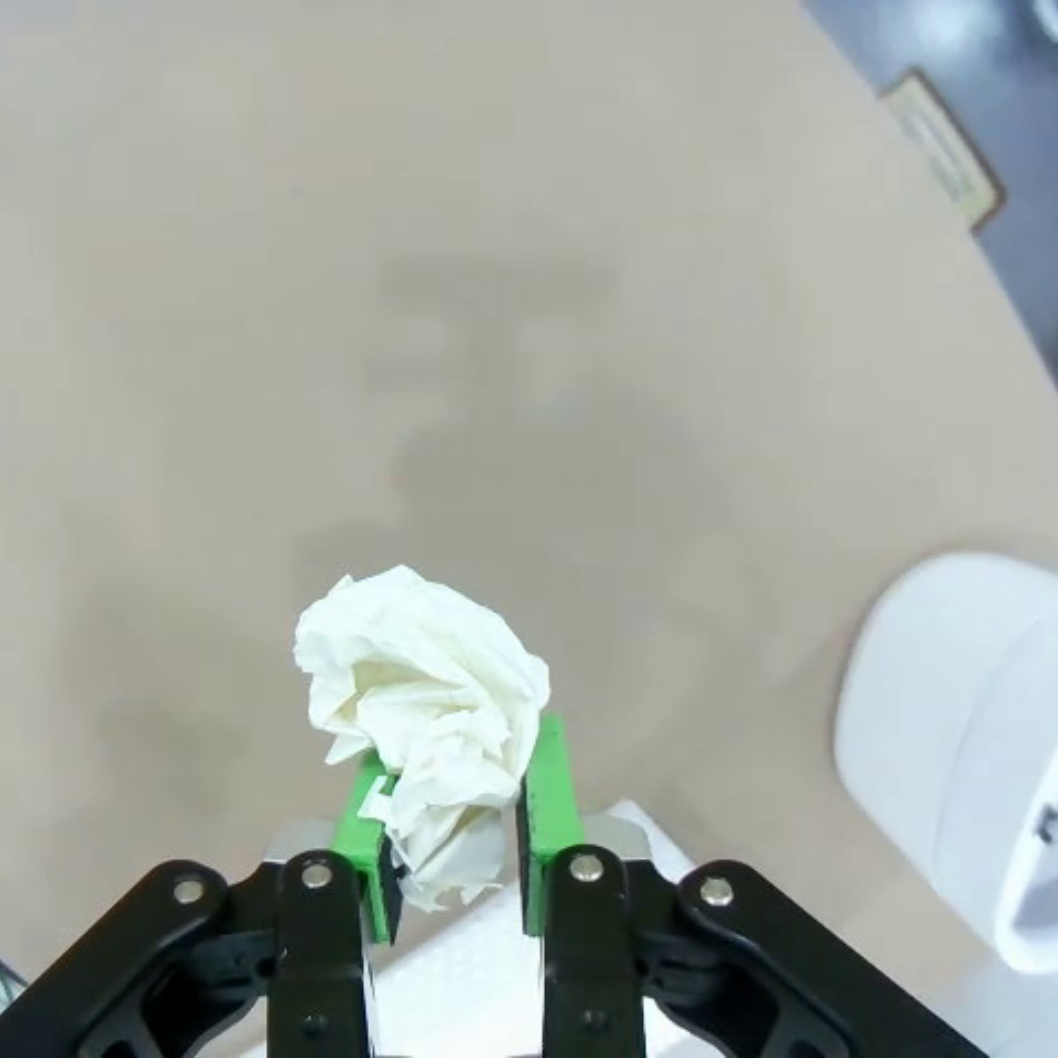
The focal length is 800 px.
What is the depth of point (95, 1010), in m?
0.07
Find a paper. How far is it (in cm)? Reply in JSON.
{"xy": [422, 677], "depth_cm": 12.5}
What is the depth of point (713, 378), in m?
0.30
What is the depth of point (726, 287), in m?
0.29
